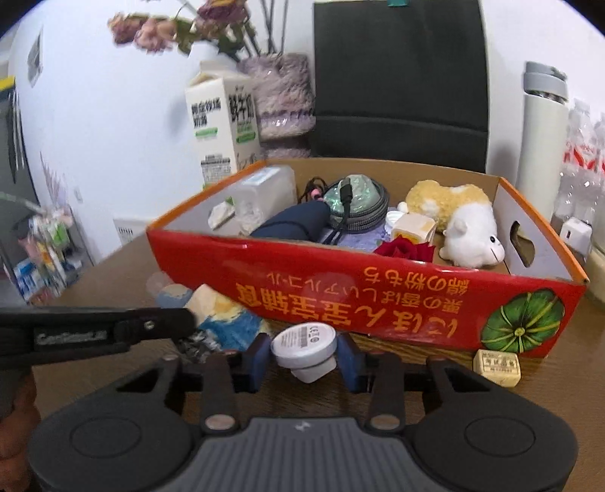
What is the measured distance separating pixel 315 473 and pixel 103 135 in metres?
1.17

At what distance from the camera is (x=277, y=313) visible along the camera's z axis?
199 millimetres

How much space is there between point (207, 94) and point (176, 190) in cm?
51.3

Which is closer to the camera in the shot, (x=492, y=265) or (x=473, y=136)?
(x=492, y=265)

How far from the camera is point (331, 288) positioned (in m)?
0.17

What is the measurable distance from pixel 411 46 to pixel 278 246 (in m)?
0.34

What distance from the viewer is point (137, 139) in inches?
27.49

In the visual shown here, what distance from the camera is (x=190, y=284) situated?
0.715 feet

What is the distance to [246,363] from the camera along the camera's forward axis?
0.10 metres

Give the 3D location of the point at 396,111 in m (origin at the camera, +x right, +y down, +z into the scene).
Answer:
(0.127, -0.221, 0.323)

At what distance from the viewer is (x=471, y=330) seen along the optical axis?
0.483 feet

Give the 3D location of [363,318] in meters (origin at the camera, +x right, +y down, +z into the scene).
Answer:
(0.038, 0.028, 0.173)

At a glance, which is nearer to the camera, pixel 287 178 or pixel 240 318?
pixel 240 318

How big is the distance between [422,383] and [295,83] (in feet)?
1.44

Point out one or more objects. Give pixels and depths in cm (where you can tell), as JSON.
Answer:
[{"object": "plush toy", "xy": [472, 231], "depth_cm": 22.0}, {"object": "clear tub", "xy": [261, 197]}, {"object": "small white puck", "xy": [304, 342], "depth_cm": 14.0}, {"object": "cable pouch", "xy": [355, 204]}, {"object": "small tan cube", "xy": [497, 367], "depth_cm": 13.7}]

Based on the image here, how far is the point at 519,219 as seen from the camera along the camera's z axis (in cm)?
21.2

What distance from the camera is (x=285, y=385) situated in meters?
0.16

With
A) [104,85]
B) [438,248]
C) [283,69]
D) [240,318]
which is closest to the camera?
[240,318]
